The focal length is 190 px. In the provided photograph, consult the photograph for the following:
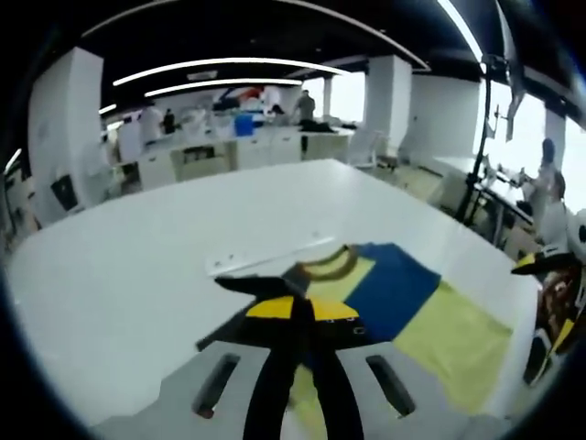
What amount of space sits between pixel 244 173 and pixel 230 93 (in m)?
5.987

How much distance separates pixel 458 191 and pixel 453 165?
0.564 metres

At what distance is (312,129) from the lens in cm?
260.8

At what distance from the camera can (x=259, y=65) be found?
178.36 inches

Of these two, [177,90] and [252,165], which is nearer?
[252,165]

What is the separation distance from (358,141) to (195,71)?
5370 millimetres

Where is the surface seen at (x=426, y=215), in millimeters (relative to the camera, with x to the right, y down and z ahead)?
(416, 3, 546)

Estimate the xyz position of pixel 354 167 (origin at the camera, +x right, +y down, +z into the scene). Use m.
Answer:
(0.672, -0.586, 2.287)

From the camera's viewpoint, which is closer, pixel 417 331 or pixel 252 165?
pixel 417 331

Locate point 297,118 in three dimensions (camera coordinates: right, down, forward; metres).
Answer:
(-0.076, -2.335, 4.333)

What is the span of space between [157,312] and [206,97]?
6.842 m

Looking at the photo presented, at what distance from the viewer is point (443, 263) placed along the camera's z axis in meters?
0.352

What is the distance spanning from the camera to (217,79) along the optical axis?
15.738 feet

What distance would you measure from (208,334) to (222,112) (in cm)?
611.8

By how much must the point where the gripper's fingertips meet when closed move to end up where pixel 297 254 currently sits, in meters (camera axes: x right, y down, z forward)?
(-0.004, 0.029, 0.266)

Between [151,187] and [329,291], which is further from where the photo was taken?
[151,187]

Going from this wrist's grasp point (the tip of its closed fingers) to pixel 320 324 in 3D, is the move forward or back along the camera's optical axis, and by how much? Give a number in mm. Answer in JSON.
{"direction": "back", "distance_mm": 49}

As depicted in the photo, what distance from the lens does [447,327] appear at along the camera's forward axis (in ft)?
0.704

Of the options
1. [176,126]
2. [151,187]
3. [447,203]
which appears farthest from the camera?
[176,126]

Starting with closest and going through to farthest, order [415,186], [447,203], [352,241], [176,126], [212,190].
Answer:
[352,241], [212,190], [447,203], [415,186], [176,126]

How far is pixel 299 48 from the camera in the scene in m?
3.438

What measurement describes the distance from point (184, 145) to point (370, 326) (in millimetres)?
2203

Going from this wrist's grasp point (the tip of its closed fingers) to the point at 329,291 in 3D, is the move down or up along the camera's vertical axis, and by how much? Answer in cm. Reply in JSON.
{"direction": "down", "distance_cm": 7.8}

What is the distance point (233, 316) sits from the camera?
25.6 cm

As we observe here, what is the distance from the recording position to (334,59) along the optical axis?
401.8cm

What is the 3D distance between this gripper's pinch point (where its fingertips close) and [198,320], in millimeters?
224

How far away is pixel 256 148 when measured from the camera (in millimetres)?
2126
